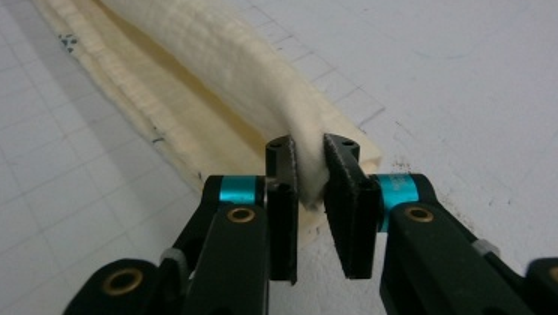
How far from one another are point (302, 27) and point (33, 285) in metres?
0.198

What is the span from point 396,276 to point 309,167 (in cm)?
3.9

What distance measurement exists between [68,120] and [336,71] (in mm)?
146

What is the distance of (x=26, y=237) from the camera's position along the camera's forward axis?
0.120 m

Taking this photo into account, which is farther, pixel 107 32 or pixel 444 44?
pixel 444 44

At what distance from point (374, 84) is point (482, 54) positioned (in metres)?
0.096

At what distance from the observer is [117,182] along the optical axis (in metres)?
0.137

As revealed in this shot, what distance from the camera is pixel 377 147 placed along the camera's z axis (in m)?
0.165

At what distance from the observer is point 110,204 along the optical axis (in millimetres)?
131

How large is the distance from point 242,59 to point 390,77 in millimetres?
113

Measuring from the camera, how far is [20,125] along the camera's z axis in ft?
0.483

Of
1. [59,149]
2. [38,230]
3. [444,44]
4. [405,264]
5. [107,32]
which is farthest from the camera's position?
[444,44]

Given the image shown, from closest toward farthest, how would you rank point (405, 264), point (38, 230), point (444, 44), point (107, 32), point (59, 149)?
point (405, 264), point (38, 230), point (59, 149), point (107, 32), point (444, 44)

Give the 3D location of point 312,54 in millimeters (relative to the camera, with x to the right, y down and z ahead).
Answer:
(21, -64, 203)

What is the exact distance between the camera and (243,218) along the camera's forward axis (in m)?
0.068

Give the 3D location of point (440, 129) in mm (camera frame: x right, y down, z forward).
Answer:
(89, -15, 180)

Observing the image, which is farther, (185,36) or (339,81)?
(339,81)

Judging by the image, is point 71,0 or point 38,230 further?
point 71,0

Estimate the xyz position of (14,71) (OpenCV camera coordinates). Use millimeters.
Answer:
(-137, -45, 165)

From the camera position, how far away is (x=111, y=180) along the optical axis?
0.451 ft

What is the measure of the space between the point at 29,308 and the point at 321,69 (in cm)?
17.4

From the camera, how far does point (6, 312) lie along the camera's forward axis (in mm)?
106

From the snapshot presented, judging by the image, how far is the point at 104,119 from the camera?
0.155m
